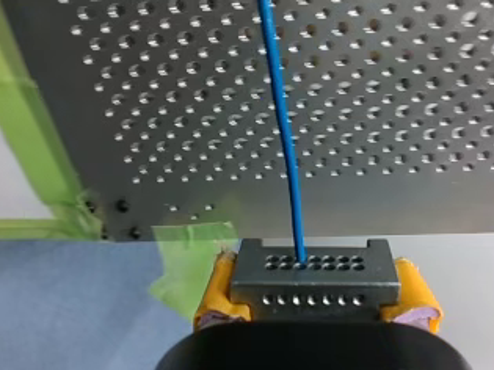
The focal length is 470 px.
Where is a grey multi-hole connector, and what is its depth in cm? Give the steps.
Location: (333, 287)
Edge pixels: (232, 280), (397, 280)
Apparent span = 397 - 232 = 165 px
Real span ≈ 4.4 cm
Depth = focal length × real span / apparent span = 470 × 4.4 / 165 = 12.5 cm
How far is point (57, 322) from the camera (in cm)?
55.4
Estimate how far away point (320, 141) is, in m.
0.35
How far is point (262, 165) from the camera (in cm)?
36.6
